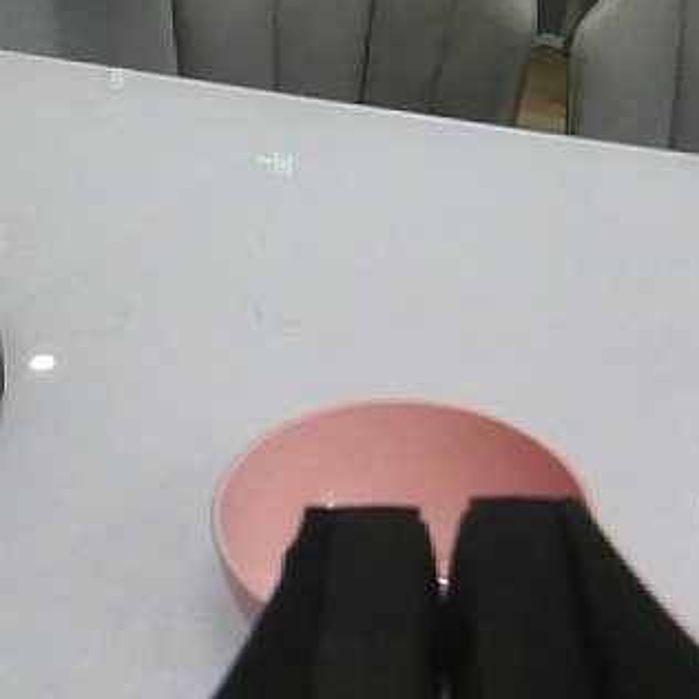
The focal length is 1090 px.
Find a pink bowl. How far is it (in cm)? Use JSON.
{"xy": [416, 454], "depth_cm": 44.5}
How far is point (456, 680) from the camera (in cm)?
8.7
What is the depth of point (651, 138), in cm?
130.2
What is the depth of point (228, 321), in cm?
61.4
